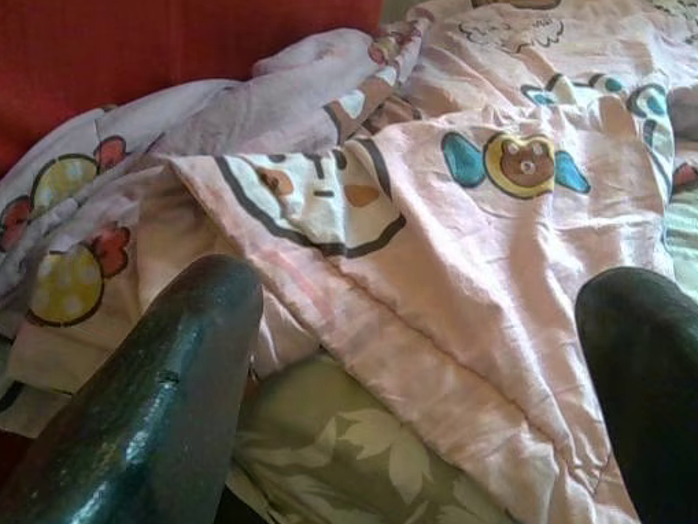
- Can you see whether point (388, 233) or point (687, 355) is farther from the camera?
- point (388, 233)
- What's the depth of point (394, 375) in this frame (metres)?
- 0.337 m
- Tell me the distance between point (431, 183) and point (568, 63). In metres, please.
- 0.369 m
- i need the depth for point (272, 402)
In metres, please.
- 0.361 m
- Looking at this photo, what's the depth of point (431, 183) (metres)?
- 0.399 m
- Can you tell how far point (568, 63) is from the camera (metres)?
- 0.650 m
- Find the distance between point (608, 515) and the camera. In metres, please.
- 0.275 m
